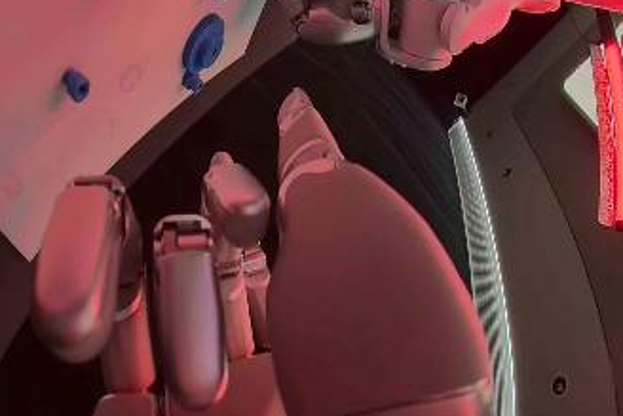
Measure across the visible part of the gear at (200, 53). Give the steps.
Real size ≈ 5.8 cm
Edge pixels: (190, 74), (218, 18)
Size in the image = √((218 − 190)² + (74 − 18)²) = 63 px
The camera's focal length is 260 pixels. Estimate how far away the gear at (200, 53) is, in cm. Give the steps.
Distance from the camera = focal length × real size ÷ size in the image = 260 × 5.8 ÷ 63 = 23.9 cm
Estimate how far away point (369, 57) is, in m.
2.09
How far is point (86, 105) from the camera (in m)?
0.15
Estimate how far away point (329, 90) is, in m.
1.52
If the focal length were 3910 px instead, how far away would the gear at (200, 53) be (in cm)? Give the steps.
Distance from the camera = focal length × real size ÷ size in the image = 3910 × 5.8 ÷ 63 = 360.0 cm
